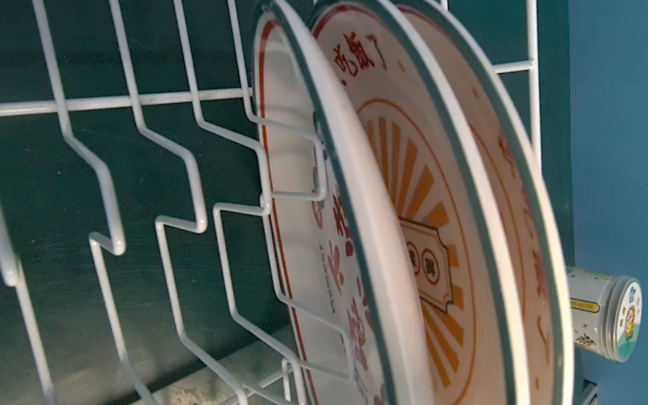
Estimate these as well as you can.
Operator: Find the distance between the spot at (166, 94) and the camera. Measure in inches.
Robot: Approx. 8.3 in.
Operator: If you measured straight from the spot at (579, 246) to the spot at (622, 212) with a ruler, what would you get (inches)?
Robot: Approx. 2.9 in.
Operator: How far back from the lens is the spot at (610, 302) (inches)?
Robot: Approx. 16.1 in.
Operator: The spot at (431, 257) is less than 3.9 in from camera, true?
Robot: Nope.
Operator: Which one is more in the foreground, the spot at (249, 239) or the spot at (49, 28)?
Robot: The spot at (49, 28).
